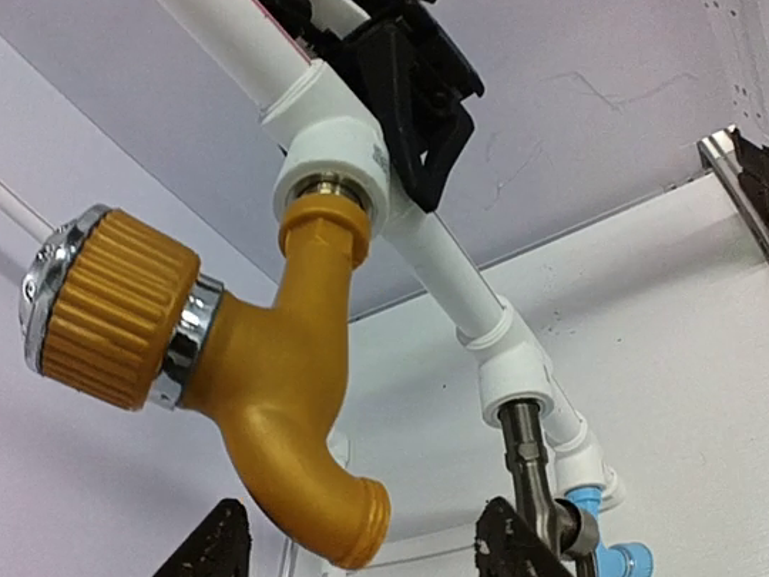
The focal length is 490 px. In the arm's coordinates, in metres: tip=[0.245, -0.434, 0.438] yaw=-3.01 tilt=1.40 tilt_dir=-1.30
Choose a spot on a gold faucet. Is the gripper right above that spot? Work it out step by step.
Gold faucet: at (268, 368)
Spot straight below the gripper: (369, 517)
Offset right in the picture ≈ 0.001 m
Offset up in the picture ≈ 0.019 m
Picture right, in the arm's axes = (cos(yaw), sin(yaw)) = (cos(-3.01), sin(-3.01)) = (-0.991, -0.131)
Picture up, in the arm's axes = (-sin(yaw), cos(yaw)) = (0.131, -0.991)
Move = offset right * picture right + offset up * picture up = 0.001 * (-0.991, -0.131) + 0.019 * (0.131, -0.991) = (0.001, -0.019) m
New position = tip + move = (0.245, -0.434) + (0.001, -0.019) = (0.246, -0.453) m
Length of the move = sqrt(0.001^2 + (-0.019)^2) = 0.019 m
Lined up (within 0.02 m)? 0.019 < 0.02, so yes
